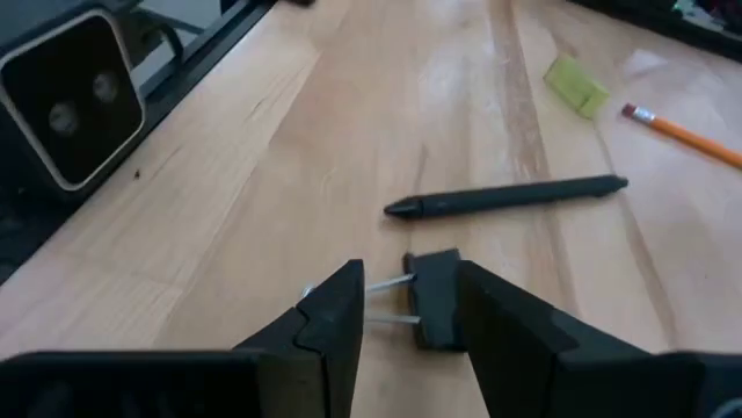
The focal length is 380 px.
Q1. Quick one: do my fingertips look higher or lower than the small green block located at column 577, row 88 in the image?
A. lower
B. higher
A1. A

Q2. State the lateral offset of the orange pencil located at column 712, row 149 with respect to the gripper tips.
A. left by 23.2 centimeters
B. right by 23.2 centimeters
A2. B

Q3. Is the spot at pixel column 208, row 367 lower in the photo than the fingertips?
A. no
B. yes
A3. B

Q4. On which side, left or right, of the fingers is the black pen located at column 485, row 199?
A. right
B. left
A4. A

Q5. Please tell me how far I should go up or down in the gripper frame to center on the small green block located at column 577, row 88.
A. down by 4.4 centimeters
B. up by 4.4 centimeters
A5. B

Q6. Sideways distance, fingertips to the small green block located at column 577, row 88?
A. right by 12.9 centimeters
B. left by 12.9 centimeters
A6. A

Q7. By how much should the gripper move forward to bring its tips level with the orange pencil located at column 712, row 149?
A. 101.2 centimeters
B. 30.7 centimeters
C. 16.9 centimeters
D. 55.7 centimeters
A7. C

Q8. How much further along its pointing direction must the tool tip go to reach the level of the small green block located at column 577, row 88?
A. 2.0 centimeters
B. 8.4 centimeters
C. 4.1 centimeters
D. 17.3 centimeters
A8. D

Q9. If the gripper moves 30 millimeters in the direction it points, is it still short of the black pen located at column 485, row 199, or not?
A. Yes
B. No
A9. A

